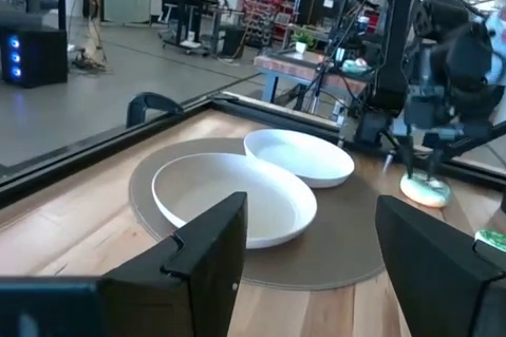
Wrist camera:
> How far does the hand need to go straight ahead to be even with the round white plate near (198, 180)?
Approximately 320 millimeters
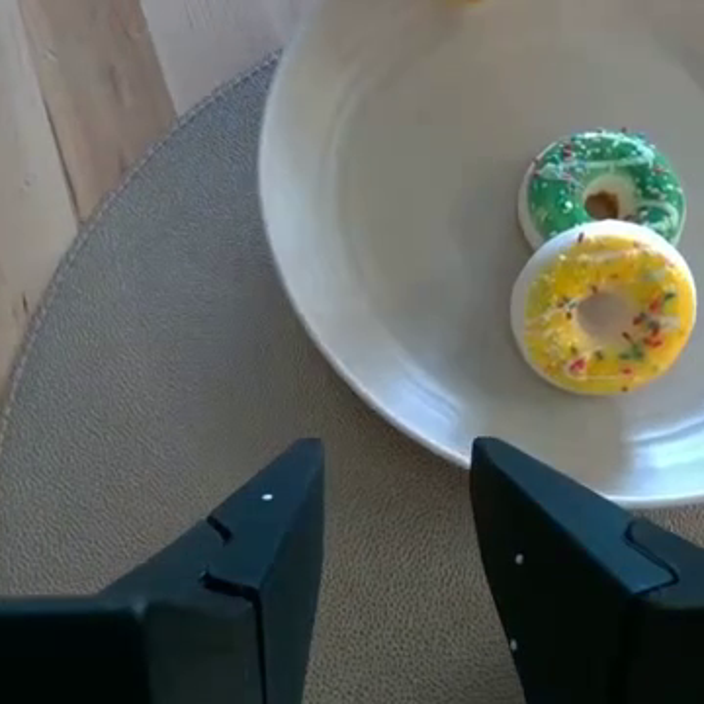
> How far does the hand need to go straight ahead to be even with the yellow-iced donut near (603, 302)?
Approximately 64 millimeters
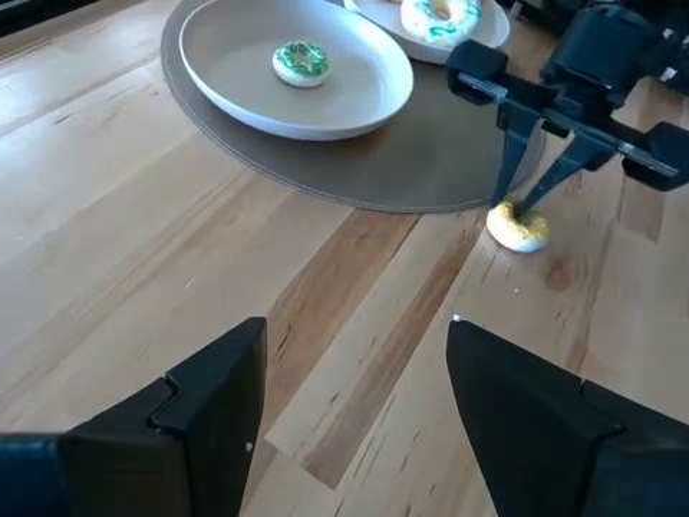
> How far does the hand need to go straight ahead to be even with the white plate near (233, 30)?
Approximately 369 millimeters
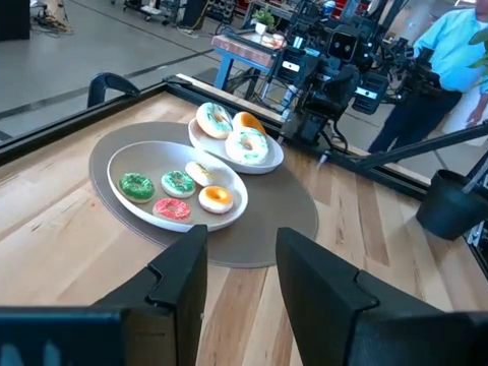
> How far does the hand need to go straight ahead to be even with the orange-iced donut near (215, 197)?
Approximately 340 millimeters
